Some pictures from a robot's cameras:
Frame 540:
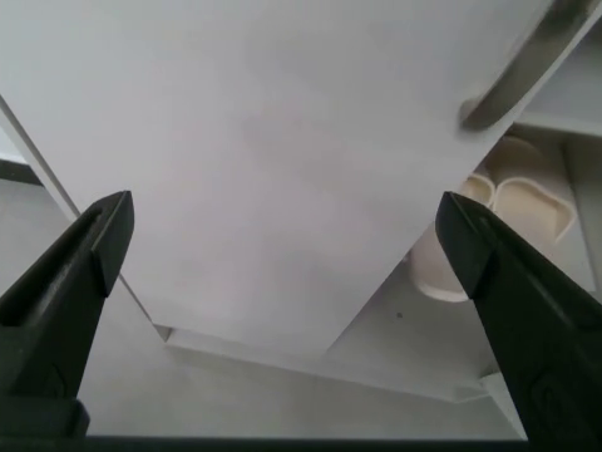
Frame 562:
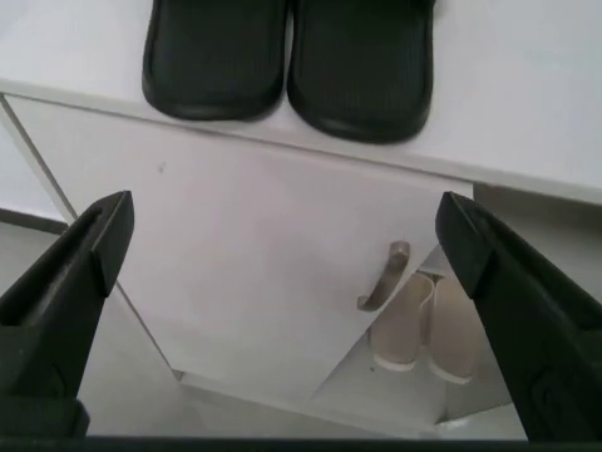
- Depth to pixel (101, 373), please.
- 79.8 cm.
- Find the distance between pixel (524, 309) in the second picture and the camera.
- 9.5 cm.
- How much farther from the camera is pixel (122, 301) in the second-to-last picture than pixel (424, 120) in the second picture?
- 44.1 cm.
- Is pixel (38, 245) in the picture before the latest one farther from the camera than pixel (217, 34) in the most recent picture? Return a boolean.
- True
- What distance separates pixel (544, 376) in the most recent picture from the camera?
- 8.9 cm.
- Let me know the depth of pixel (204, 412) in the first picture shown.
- 63.2 cm.
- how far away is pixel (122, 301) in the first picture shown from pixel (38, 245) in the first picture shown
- 20.1 cm.
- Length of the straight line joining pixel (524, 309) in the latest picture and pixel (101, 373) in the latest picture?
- 88.5 cm.
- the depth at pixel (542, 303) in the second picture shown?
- 9.0 cm.
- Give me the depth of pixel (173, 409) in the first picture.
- 63.0 cm.
